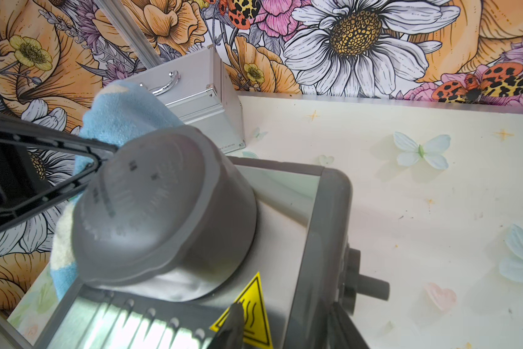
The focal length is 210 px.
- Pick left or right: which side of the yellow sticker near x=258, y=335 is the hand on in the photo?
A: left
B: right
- B
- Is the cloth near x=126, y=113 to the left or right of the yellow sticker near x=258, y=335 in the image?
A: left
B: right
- A
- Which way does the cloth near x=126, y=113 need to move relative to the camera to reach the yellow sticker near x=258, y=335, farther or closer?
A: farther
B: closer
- B
